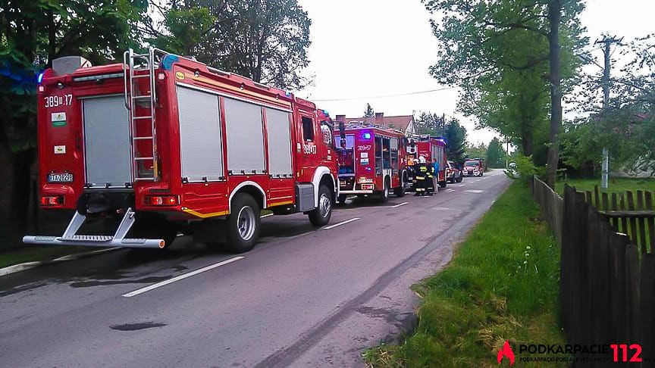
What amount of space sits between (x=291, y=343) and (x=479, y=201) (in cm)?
1770

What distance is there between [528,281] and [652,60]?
402 cm

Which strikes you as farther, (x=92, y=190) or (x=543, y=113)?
(x=543, y=113)

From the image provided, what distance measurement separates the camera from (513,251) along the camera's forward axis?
848 centimetres

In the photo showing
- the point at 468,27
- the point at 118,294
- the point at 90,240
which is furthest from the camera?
the point at 468,27

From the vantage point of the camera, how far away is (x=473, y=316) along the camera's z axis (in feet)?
17.9

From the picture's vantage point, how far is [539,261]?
771 cm

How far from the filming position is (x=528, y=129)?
84.9 ft

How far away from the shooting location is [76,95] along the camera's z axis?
8.54 m

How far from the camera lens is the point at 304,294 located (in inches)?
262

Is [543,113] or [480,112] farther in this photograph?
[480,112]

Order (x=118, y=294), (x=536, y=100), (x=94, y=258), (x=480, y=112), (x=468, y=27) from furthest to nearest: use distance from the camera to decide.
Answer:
1. (x=480, y=112)
2. (x=536, y=100)
3. (x=468, y=27)
4. (x=94, y=258)
5. (x=118, y=294)

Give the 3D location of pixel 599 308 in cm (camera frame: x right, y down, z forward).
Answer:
(194, 89, 366)

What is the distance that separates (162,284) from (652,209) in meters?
7.14

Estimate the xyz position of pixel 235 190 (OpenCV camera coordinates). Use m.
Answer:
(-1.69, 0.12, 9.43)

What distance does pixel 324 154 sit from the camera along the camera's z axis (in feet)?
44.2

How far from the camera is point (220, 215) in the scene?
9.04 metres

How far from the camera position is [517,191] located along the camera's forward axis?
2330 centimetres

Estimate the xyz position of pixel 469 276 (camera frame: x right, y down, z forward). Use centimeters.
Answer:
(186, 122, 672)

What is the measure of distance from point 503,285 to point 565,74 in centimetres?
1177

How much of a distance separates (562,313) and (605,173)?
61.7ft

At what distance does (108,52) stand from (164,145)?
466 cm

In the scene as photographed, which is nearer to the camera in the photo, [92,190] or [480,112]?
[92,190]
